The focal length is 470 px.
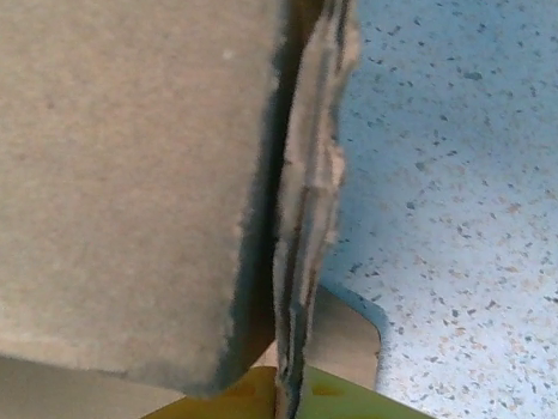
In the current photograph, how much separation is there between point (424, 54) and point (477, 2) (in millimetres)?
31

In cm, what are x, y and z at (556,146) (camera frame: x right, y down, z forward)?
(11.8, -2.7, 19.9)

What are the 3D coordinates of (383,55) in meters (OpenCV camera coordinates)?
(0.045, -0.066, 0.203)

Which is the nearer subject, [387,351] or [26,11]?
[26,11]

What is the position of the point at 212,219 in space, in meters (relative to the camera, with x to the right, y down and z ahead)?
(-0.008, 0.001, 0.053)

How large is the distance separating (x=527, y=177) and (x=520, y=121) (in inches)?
0.95

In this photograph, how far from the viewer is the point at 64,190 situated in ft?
0.162

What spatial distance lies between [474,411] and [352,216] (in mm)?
101

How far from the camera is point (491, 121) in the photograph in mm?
201

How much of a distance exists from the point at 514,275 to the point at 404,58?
105 mm

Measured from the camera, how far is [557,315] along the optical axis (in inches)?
7.89

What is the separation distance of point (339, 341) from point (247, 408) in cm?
13.9

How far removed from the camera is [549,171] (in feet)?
0.655

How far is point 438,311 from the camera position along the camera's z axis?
204 millimetres

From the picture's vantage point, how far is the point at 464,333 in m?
0.203

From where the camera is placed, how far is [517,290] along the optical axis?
20.1 cm

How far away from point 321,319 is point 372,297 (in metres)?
0.024

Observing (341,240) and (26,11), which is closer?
(26,11)

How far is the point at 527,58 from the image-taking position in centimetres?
20.0

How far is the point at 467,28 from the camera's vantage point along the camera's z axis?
20.1 centimetres
